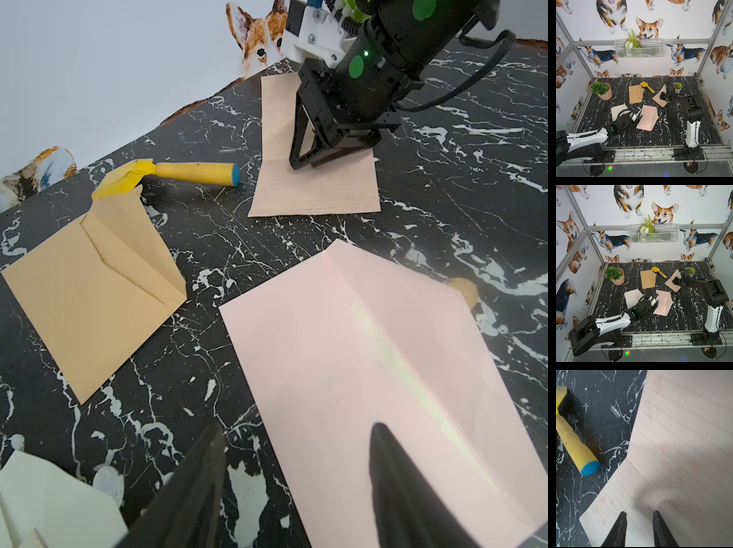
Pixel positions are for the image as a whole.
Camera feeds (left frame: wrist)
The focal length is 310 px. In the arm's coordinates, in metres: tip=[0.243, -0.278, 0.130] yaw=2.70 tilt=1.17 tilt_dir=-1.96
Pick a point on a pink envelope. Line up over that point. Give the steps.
Pink envelope: at (343, 355)
Where the gripper would land: (324, 490)
Offset right in the picture ≈ 0.018 m
Offset up in the picture ≈ 0.078 m
Picture right, in the arm's axes = (cos(yaw), sin(yaw)) = (cos(2.70), sin(2.70)) = (-0.904, 0.427)
Picture up, in the arm's axes = (-sin(yaw), cos(yaw)) = (-0.427, -0.904)
Move = offset right × picture right + offset up × picture up = 0.018 × (-0.904, 0.427) + 0.078 × (-0.427, -0.904) = (-0.050, -0.063) m
Target = tip + move = (0.243, -0.278) + (-0.050, -0.063) = (0.193, -0.341) m
Length of the move = √((-0.050)² + (-0.063)²) = 0.080 m
Already lined up (within 0.02 m)? 0.080 ≥ 0.02, so no
